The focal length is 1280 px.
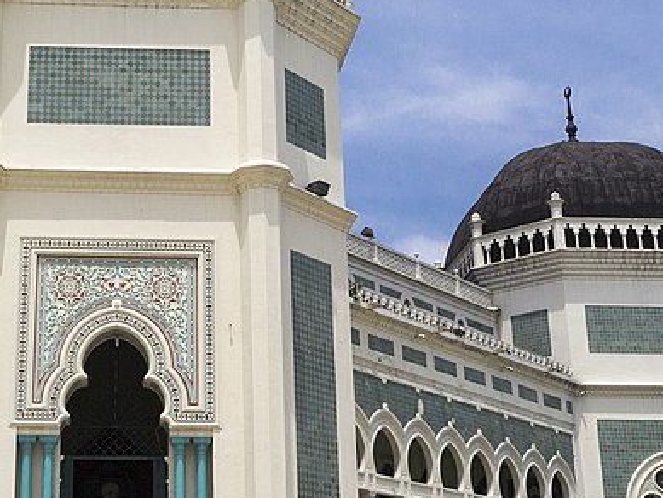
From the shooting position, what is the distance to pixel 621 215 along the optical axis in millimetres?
38087

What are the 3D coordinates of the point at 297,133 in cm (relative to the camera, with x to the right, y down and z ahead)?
(-67, -218, 2441)

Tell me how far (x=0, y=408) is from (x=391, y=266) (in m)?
15.8

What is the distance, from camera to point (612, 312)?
37278 millimetres

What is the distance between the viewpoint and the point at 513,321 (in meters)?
38.1

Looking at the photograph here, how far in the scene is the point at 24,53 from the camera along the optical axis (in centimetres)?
2320

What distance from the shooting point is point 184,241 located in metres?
22.6

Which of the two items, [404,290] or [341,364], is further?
[404,290]

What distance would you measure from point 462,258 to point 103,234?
19.6m

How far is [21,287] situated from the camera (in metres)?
21.7

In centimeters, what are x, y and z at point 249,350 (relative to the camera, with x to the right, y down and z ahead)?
(-141, 173, 2190)

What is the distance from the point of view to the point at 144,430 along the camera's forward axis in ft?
80.0

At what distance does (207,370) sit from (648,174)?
69.6 ft

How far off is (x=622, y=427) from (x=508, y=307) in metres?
4.61

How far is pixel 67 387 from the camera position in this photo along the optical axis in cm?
2138

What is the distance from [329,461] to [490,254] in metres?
17.3

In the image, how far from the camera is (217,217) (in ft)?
75.0

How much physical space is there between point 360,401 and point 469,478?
4868 mm

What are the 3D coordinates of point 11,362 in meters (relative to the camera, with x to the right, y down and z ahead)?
(-5.44, 1.93, 21.30)
